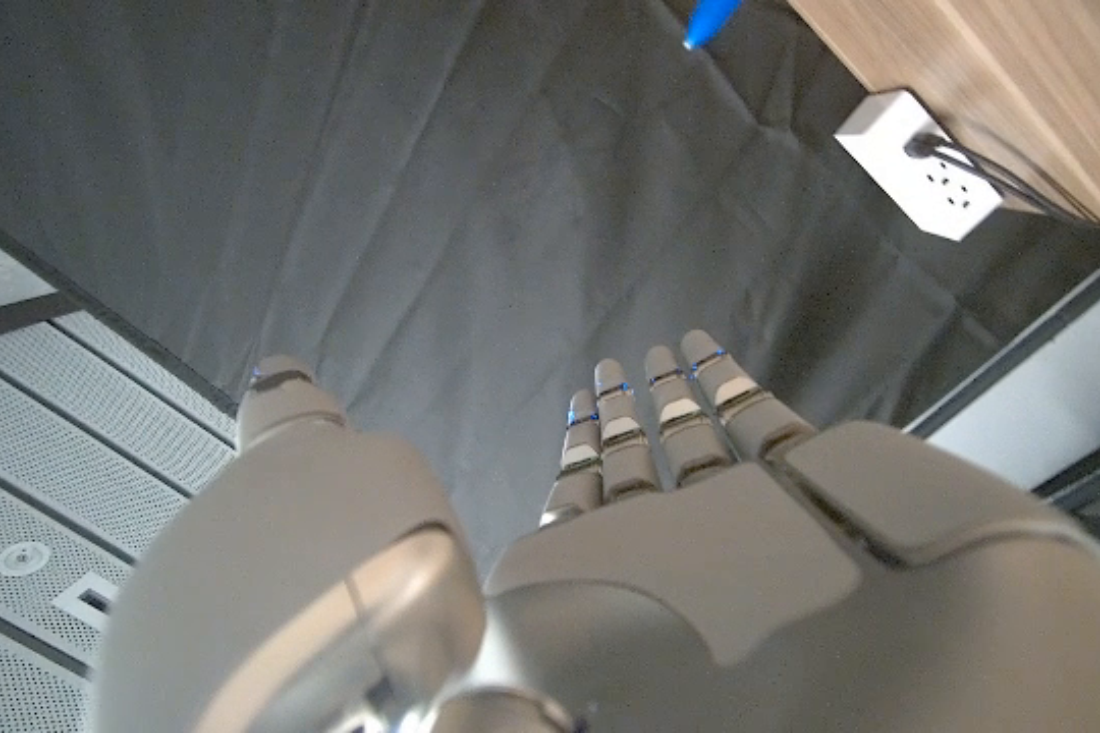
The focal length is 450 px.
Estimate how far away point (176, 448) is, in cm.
128.6
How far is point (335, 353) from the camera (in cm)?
66.8
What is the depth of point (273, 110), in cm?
54.7
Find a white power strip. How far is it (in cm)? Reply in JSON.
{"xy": [921, 163], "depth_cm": 41.7}
